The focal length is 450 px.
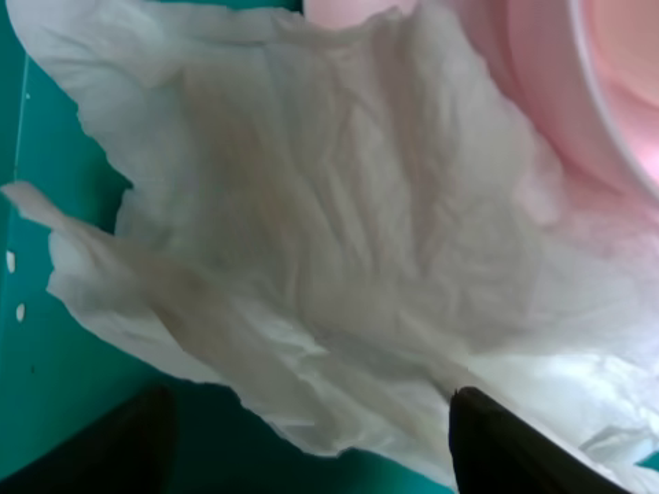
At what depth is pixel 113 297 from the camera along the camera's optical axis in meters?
0.107

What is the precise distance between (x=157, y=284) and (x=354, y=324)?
5.0cm

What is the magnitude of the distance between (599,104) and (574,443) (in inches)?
3.47

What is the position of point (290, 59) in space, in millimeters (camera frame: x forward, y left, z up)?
(91, 8, 38)

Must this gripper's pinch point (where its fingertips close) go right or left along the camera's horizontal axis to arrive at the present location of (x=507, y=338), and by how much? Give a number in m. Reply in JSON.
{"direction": "right", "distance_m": 0.041}

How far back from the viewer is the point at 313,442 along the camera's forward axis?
0.114m

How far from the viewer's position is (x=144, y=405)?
0.079 m

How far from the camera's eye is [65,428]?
0.459ft

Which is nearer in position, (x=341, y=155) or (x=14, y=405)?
(x=341, y=155)

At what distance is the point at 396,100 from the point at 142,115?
0.056 m

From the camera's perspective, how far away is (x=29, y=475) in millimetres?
56

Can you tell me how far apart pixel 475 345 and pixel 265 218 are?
0.053m

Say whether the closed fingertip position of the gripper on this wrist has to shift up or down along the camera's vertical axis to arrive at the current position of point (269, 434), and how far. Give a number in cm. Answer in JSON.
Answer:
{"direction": "down", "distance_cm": 2.7}

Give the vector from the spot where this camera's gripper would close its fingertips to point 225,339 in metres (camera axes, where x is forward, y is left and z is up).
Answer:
(0.013, 0.021, 0.011)

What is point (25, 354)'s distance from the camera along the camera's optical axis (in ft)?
0.440

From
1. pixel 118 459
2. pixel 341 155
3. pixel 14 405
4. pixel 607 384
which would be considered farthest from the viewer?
pixel 14 405

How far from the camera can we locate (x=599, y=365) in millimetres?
107

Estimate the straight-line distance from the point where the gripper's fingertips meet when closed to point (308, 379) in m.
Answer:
0.016

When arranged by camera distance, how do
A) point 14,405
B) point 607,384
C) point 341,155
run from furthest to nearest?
1. point 14,405
2. point 607,384
3. point 341,155

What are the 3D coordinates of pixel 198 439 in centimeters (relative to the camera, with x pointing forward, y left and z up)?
(14.2, 4.3, -6.3)

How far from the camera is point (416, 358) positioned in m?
0.096

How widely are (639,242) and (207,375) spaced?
103 millimetres

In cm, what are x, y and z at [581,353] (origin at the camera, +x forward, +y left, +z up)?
(10.2, -5.7, -2.4)

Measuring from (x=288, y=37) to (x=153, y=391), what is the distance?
75 mm

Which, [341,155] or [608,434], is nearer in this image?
[341,155]

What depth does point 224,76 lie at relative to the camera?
0.304 ft
